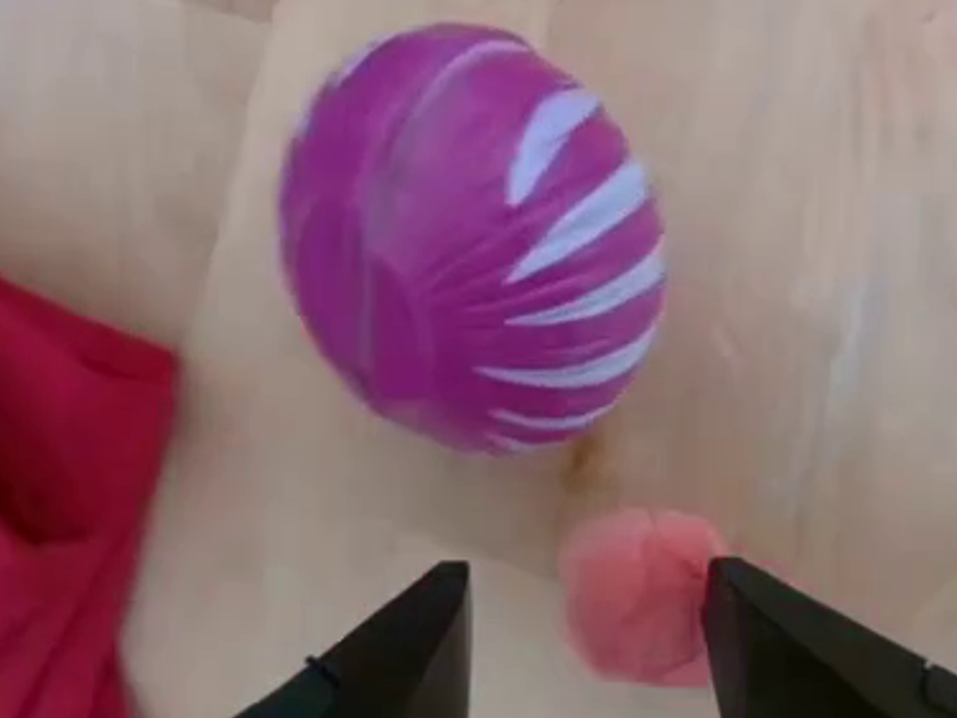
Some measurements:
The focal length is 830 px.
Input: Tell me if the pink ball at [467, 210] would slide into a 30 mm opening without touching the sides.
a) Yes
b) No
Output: b
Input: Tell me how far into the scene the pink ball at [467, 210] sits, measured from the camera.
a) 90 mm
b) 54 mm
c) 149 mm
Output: a
